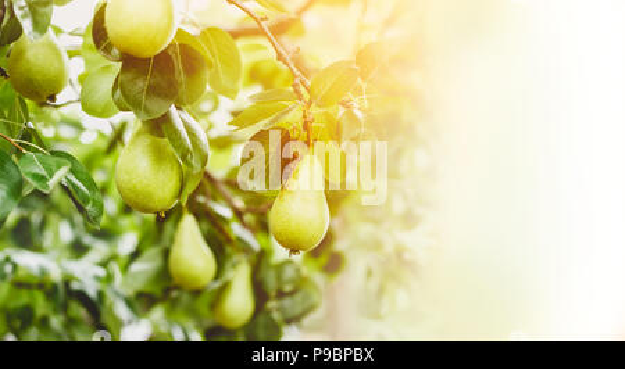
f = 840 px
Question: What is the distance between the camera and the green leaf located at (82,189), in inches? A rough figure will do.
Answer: I'd estimate 30 in.

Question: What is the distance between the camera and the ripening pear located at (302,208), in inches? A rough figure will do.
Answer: I'd estimate 31 in.

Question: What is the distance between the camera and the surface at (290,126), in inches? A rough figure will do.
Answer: I'd estimate 34 in.

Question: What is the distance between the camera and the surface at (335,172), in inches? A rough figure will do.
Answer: I'd estimate 35 in.

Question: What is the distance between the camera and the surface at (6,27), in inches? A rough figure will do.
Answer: I'd estimate 29 in.

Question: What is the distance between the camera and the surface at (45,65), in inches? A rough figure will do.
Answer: I'd estimate 34 in.

